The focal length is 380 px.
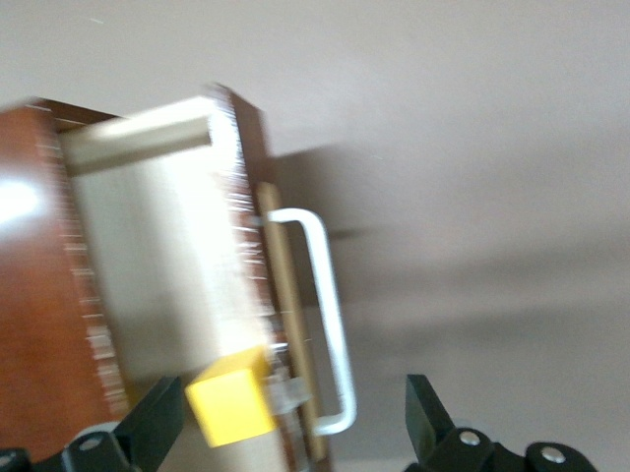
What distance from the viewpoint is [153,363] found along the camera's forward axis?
0.302m

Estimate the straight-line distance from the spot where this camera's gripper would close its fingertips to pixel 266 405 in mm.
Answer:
115

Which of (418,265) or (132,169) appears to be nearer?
(132,169)

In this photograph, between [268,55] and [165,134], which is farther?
[268,55]

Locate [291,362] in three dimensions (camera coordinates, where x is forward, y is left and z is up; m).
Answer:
(0.248, 0.017, -0.080)

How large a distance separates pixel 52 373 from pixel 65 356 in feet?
0.055

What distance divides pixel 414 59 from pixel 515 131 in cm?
11.6

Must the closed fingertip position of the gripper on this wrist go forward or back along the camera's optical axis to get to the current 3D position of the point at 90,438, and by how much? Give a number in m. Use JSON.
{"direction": "back", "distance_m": 0.059}

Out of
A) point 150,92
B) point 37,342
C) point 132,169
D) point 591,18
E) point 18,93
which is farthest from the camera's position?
point 18,93

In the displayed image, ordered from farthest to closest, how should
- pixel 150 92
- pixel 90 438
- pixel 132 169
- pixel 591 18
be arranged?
pixel 150 92 > pixel 591 18 > pixel 132 169 > pixel 90 438

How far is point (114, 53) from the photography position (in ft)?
1.399

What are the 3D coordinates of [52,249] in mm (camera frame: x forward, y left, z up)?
(227, 160, -5)

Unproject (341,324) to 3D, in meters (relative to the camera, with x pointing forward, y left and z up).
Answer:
(0.415, -0.025, -0.092)

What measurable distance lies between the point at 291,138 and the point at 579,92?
268 mm

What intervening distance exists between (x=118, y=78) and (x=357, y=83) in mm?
273

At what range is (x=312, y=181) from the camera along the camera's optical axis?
39.9 centimetres

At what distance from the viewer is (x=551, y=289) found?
366 millimetres

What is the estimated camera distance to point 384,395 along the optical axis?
0.418 m

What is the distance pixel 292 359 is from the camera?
24.9 centimetres

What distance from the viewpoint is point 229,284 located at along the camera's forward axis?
0.305m

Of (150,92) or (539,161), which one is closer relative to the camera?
(539,161)

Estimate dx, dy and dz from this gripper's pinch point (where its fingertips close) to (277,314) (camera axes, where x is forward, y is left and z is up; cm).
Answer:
(7.7, 1.6, 1.6)

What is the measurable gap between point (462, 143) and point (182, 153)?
0.254m

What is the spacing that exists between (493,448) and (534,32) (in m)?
0.370

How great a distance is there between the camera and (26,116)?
22.0 cm

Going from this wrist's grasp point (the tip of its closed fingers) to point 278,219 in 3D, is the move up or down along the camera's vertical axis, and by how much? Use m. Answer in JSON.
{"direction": "up", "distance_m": 0.076}

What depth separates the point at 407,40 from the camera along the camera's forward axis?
36.2 centimetres
